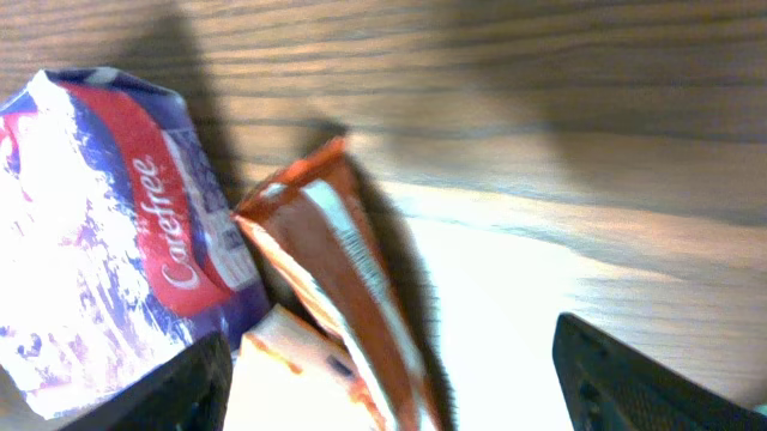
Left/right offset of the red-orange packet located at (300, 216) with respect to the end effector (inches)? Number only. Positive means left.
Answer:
1.1
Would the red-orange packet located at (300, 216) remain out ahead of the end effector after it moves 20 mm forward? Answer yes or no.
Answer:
Yes.
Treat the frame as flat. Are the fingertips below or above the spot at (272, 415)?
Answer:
Above.
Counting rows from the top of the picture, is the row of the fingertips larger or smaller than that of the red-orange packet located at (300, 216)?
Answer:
Larger.
